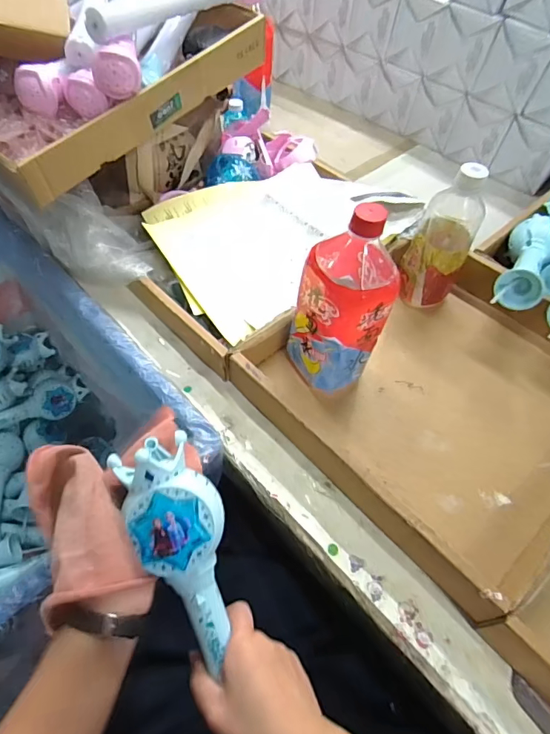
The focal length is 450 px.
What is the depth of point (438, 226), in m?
0.542
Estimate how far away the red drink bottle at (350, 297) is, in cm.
48.3
